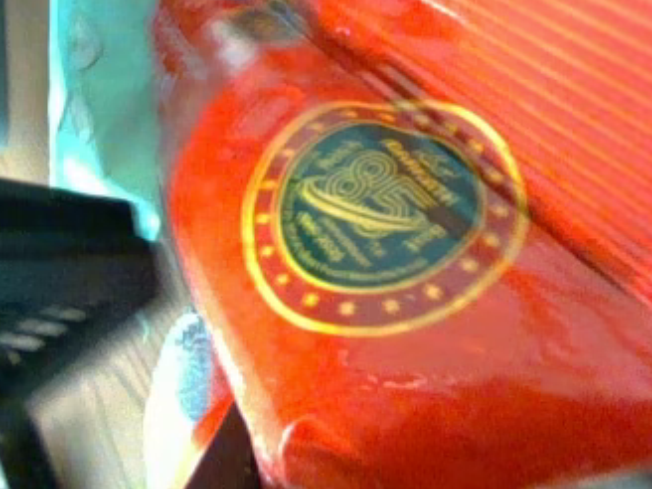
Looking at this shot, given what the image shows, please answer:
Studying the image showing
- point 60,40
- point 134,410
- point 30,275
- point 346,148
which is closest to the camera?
point 346,148

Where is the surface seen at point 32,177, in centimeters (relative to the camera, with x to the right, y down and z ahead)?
(-16.0, -3.6, 34.6)

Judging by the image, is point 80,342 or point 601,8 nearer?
point 601,8

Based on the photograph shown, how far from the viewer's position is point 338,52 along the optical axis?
11.7 cm

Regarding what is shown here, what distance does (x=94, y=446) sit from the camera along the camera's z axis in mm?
332

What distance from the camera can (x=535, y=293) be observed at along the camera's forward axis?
7.7 cm

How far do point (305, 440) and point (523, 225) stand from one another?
0.134ft

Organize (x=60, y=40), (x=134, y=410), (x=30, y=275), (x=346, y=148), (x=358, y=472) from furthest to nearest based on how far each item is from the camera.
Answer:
(x=134, y=410) → (x=60, y=40) → (x=30, y=275) → (x=346, y=148) → (x=358, y=472)

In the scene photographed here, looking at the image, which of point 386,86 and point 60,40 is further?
point 60,40

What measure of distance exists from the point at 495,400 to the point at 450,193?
3.1 cm

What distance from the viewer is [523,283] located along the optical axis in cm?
7.9

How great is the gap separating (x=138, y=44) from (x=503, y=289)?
10.5 cm

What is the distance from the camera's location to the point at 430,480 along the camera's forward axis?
0.06m

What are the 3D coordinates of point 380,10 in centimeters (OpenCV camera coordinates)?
(0.9, -3.9, 10.6)

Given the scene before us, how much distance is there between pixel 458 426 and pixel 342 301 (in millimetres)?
21

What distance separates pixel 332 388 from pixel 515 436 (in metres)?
0.02

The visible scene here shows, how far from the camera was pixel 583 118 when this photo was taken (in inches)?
3.18

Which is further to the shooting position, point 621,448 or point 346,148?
point 346,148

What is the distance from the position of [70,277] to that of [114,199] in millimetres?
30

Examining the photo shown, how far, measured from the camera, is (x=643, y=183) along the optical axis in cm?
7.6

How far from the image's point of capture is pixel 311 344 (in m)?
0.07

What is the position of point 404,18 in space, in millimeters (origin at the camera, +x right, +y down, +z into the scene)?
(13, -36, 102)

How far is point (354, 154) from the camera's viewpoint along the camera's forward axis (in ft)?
0.31
